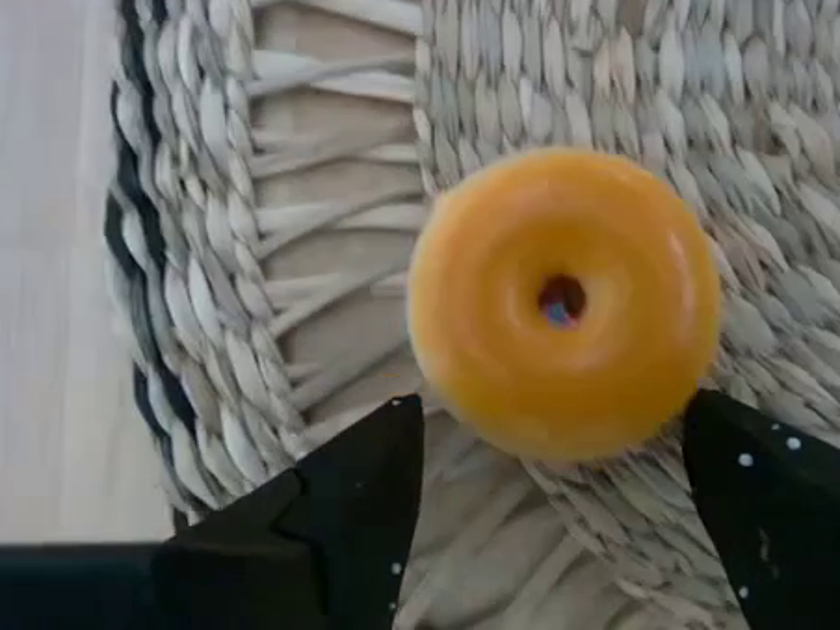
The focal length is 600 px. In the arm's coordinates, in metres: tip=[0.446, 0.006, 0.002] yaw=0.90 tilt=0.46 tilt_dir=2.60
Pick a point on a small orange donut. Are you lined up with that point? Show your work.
Small orange donut: pixel (565, 305)
Going straight down, the gripper lands at: (548, 407)
Gap right in the image: about 0.003 m
Gap up in the image: about 0.016 m
Image right, in the arm's axes = (cos(yaw), sin(yaw)) = (cos(0.90), sin(0.90)) = (0.622, 0.783)
Image up, in the arm's axes = (-sin(yaw), cos(yaw)) = (-0.783, 0.622)
Move = gap right * image right + gap up * image up = 0.003 * (0.622, 0.783) + 0.016 * (-0.783, 0.622) = (-0.011, 0.012) m
New position = tip + move = (0.446, 0.006) + (-0.011, 0.012) = (0.435, 0.018) m
Distance to move = sqrt((-0.011)^2 + 0.012^2) = 0.016 m
Lined up (within 0.02 m)? 0.016 < 0.02, so yes
